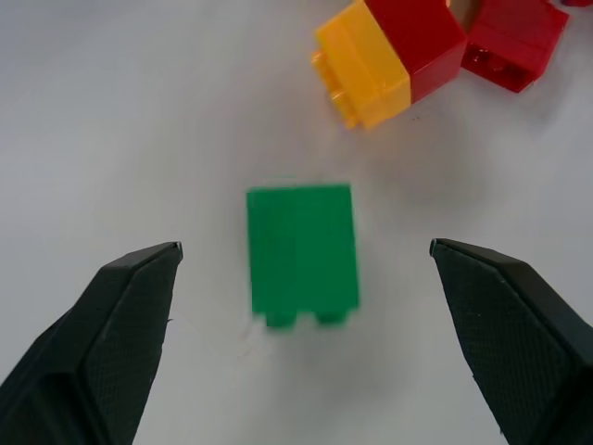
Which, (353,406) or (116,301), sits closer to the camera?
(116,301)

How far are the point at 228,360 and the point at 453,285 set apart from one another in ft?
0.27

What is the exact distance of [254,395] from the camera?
13.3 centimetres

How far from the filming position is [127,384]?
0.226ft

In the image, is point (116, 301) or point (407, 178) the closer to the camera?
point (116, 301)

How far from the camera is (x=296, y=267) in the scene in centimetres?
10.7

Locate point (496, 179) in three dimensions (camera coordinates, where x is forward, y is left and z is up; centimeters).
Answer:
(14.1, -7.9, 1.6)

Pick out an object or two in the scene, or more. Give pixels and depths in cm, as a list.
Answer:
- yellow-and-red brick [389,57]: 11.4 cm

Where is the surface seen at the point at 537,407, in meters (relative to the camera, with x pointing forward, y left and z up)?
(0.063, -0.043, -0.032)

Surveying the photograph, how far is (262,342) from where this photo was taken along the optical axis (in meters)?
0.13

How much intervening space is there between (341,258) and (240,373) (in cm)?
6.1

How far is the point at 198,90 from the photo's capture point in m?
0.15

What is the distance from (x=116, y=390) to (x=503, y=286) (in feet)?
0.25

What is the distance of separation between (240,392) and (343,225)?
7.4 centimetres

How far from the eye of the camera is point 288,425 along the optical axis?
0.435ft

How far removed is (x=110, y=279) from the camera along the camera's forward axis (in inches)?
2.84

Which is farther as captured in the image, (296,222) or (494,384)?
(296,222)

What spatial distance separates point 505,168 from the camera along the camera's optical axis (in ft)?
0.47
